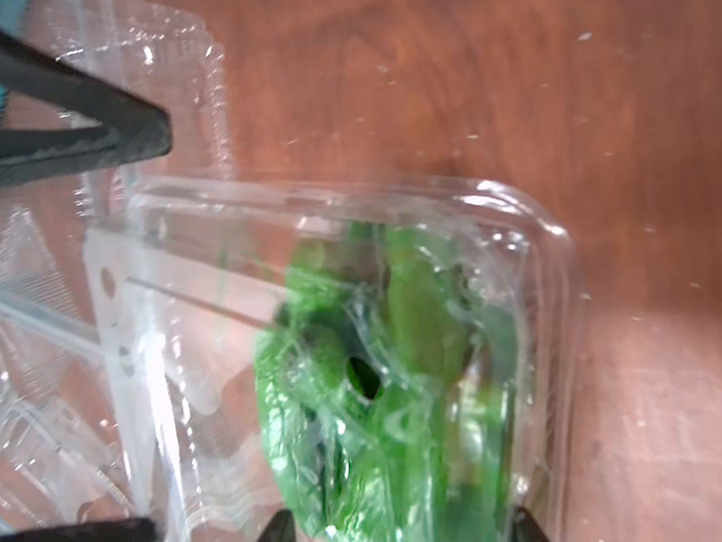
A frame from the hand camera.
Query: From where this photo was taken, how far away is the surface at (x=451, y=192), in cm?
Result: Around 14cm
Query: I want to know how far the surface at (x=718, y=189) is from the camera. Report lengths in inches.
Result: Around 4in
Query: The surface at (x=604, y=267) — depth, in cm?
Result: Around 12cm
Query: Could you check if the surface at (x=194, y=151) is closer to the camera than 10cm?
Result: No
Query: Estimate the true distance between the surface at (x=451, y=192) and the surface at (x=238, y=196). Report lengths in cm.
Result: Around 10cm
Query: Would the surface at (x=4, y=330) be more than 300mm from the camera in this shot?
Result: Yes
